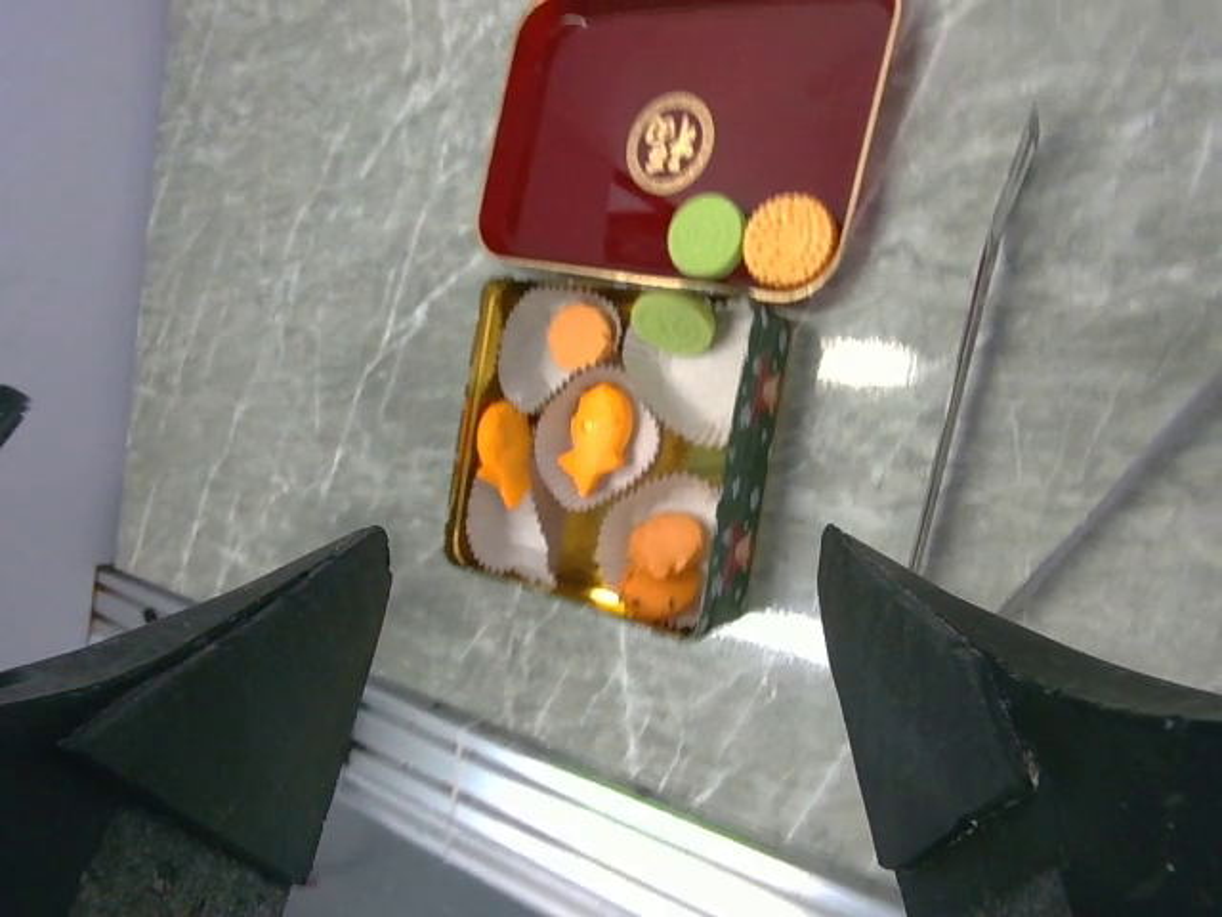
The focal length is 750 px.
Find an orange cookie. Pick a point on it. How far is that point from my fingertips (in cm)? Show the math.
Where the fingertips would meet: pixel (598, 547), depth ≈ 14.9 cm
Orange cookie: pixel (791, 237), depth ≈ 37.7 cm
Ahead = object depth - fingertip depth = 37.7 - 14.9 = 22.8 cm
Right of the fingertips ≈ 8.9 cm
Down from the fingertips ≈ -12.7 cm
Straight-line distance = √(ahead² + right² + down²) = √(22.8² + 8.9² + (-12.7)²) = 27.6 cm
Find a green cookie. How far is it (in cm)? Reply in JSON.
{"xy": [707, 228], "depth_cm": 40.3}
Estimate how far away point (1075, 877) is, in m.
0.066
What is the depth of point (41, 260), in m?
0.669
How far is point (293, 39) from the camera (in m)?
0.618
